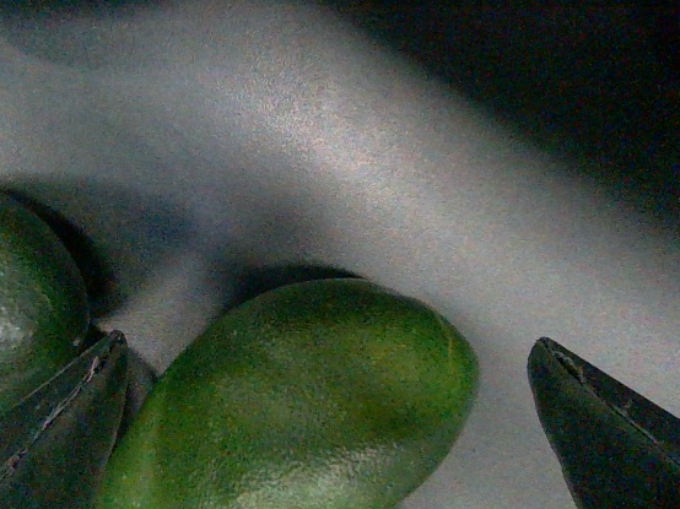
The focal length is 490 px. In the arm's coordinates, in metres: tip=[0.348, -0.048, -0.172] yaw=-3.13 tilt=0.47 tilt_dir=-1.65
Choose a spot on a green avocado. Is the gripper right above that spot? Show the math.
Green avocado: pixel (320, 399)
Where the gripper would land: (326, 352)
Offset right in the image ≈ -0.001 m
Offset up in the image ≈ -0.009 m
Image right, in the arm's axes = (cos(yaw), sin(yaw)) = (cos(-3.13), sin(-3.13)) = (-1.000, -0.012)
Image up, in the arm's axes = (-sin(yaw), cos(yaw)) = (0.012, -1.000)
Move = offset right · image right + offset up · image up = -0.001 · (-1.000, -0.012) + (-0.009) · (0.012, -1.000) = (0.001, 0.009) m
Target = tip + move = (0.348, -0.048) + (0.001, 0.009) = (0.349, -0.039) m
Distance to move = √(0.001² + 0.009²) = 0.009 m
Lined up (within 0.02 m)? 0.009 < 0.02, so yes
